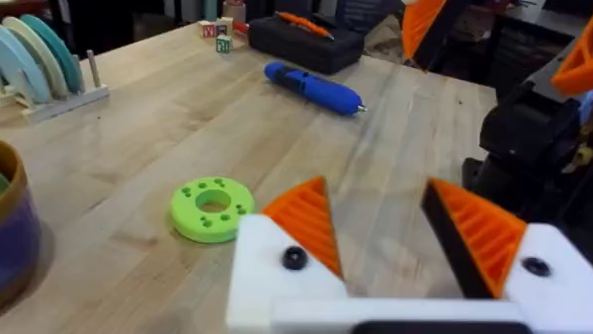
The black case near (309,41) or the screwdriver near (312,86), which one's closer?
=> The screwdriver.
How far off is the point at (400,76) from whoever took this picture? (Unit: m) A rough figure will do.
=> About 0.84 meters.
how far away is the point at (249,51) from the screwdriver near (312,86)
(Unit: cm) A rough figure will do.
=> About 28 centimeters.
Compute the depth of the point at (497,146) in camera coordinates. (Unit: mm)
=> About 390 millimeters.
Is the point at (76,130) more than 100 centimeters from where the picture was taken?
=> No.
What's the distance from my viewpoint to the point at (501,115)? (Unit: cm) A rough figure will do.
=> About 38 centimeters.
